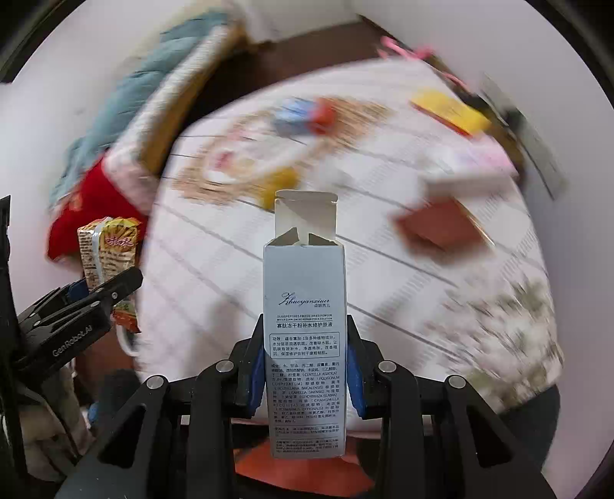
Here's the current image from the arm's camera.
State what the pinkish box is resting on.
The pinkish box is on the table with the white patterned cover.

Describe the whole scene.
A black gripper holds a tall, pale carton with its top flap open above a table with a white patterned cover. Several blurry items, including a yellow packet and a pinkish box, lie on the table. Blue and red fabrics can be seen in the upper left.

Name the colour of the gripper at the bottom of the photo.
Mostly black

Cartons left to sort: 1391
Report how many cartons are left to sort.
There are 1391 cartons left to sort.

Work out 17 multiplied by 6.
102

How much distance separates the camera from the tall grey-white carton located at (305, 326) in cm?
9.3 centimetres

